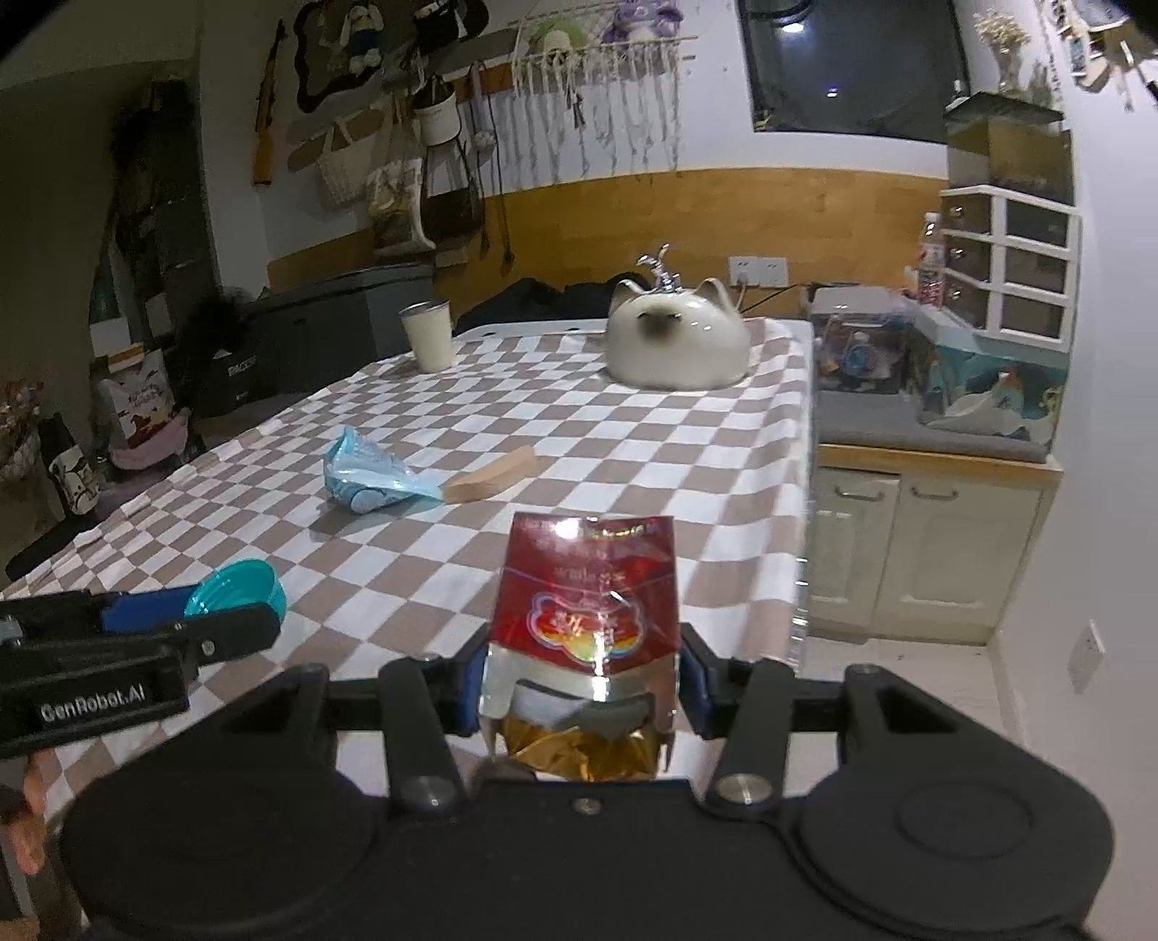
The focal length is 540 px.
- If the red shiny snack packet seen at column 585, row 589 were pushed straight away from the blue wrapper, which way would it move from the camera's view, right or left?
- right
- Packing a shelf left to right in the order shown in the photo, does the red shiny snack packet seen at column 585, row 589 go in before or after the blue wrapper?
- after
